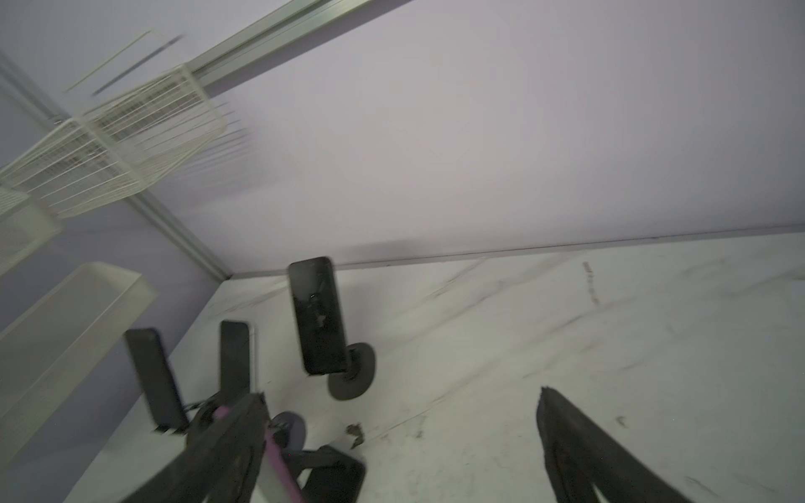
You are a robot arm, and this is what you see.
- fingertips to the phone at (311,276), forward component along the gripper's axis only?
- The phone at (311,276): 262 mm.
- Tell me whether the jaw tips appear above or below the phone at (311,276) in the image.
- In the image, the jaw tips are below the phone at (311,276).
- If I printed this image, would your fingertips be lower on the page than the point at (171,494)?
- No.
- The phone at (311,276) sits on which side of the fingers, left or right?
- left
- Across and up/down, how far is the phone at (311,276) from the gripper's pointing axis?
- The gripper should go 112 mm left and 122 mm down.
